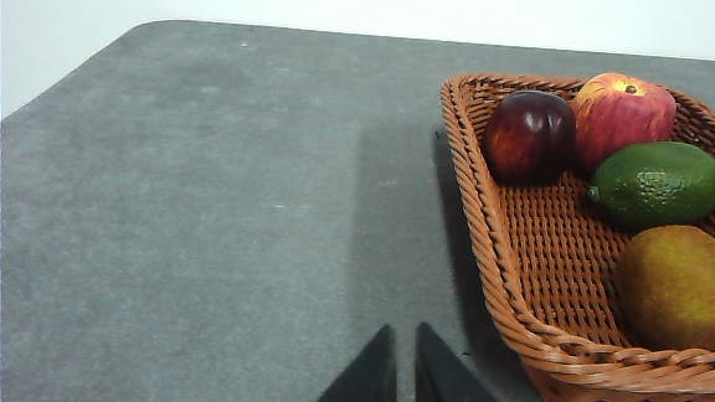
Input: Does the width of the red apple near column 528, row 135 exceed 10 cm?
1: Yes
2: No
Output: 2
Input: Which direction, right or left, gets the green fruit near column 661, row 183 over to the wicker basket near column 548, row 253?
1: left
2: right
Output: 1
Input: If you start at the wicker basket near column 548, row 253 and move toward the green fruit near column 661, row 183 in the picture, do you go down or up?
1: up
2: down
Output: 1
Input: The green fruit near column 661, row 183 is fixed in place; which horizontal direction should the red apple be shifted to reach it?
1: left
2: right
Output: 2
Input: To reach the red apple in this image, which way should the wicker basket near column 548, row 253 go vertically?
1: up
2: down
Output: 1
